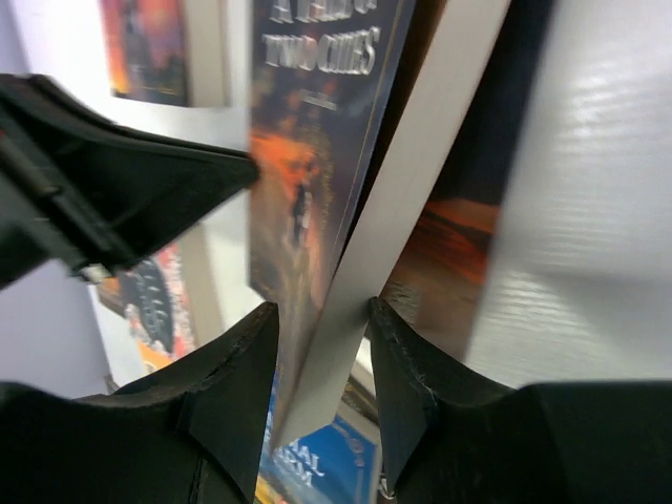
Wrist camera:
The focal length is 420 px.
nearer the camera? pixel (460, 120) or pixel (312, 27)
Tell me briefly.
Pixel (460, 120), it seems.
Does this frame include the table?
Yes
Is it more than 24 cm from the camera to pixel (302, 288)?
No
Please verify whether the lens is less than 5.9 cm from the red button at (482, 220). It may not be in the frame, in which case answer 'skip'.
skip
